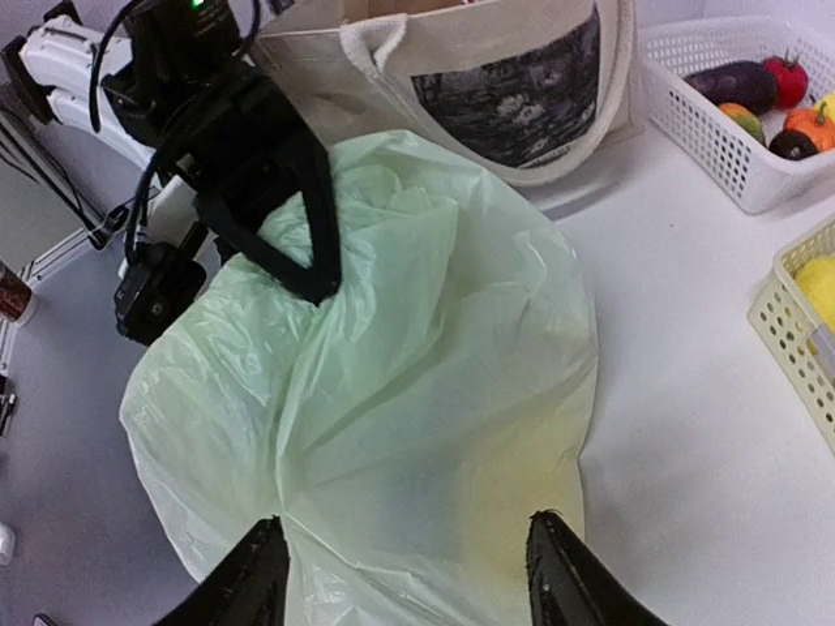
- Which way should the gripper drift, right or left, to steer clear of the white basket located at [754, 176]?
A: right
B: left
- B
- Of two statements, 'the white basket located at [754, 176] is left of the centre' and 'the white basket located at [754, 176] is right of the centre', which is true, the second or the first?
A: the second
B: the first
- A
